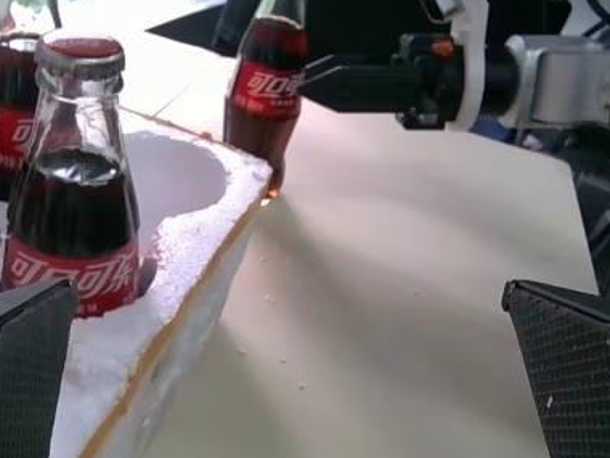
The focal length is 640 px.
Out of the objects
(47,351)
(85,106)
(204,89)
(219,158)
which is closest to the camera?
(47,351)

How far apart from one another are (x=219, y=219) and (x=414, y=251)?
0.24m

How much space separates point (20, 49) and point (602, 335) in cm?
28.1

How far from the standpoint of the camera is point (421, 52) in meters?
0.42

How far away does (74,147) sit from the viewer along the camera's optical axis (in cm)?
20.7

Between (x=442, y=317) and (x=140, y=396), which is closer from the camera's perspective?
(x=140, y=396)

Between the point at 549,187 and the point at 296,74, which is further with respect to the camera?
the point at 549,187

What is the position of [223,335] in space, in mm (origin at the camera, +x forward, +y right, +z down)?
(361, -47, 61)

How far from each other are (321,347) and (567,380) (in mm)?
291

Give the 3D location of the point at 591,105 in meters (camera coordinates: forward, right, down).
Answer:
(0.436, 0.186, -0.081)

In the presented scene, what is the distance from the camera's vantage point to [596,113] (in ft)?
1.44

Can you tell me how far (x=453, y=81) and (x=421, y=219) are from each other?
13.9 cm

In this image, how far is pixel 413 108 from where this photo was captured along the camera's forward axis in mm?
427

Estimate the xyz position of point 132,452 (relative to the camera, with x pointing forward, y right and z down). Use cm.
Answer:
(26.1, -7.3, 9.6)

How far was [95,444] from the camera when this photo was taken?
0.19m

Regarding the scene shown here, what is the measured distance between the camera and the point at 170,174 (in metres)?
0.32

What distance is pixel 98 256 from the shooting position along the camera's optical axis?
0.22m

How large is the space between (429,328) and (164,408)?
189mm

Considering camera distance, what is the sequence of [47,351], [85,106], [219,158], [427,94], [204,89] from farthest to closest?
[204,89] → [427,94] → [219,158] → [85,106] → [47,351]

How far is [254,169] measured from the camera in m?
0.32

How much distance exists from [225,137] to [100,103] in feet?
0.87

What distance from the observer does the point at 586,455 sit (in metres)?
0.08
